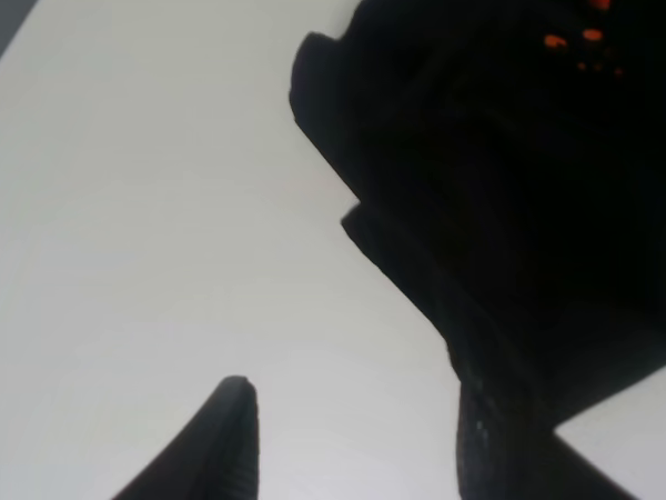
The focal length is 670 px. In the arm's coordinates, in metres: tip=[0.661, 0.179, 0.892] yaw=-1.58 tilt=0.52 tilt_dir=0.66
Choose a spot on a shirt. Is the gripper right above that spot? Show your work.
Shirt: at (503, 189)
Going straight down, the gripper lands at: (467, 309)
Offset right in the picture ≈ 0.015 m
Offset up in the picture ≈ 0.048 m
Picture right, in the arm's axes = (cos(yaw), sin(yaw)) = (cos(-1.58), sin(-1.58)) = (-0.009, -1.000)
Picture up, in the arm's axes = (-sin(yaw), cos(yaw)) = (1.000, -0.009)
Move = offset right × picture right + offset up × picture up = 0.015 × (-0.009, -1.000) + 0.048 × (1.000, -0.009) = (0.048, -0.015) m
New position = tip + move = (0.661, 0.179) + (0.048, -0.015) = (0.709, 0.164) m
Distance to move = √(0.048² + (-0.015)²) = 0.050 m
Lined up (within 0.02 m)? 0.050 ≥ 0.02, so no
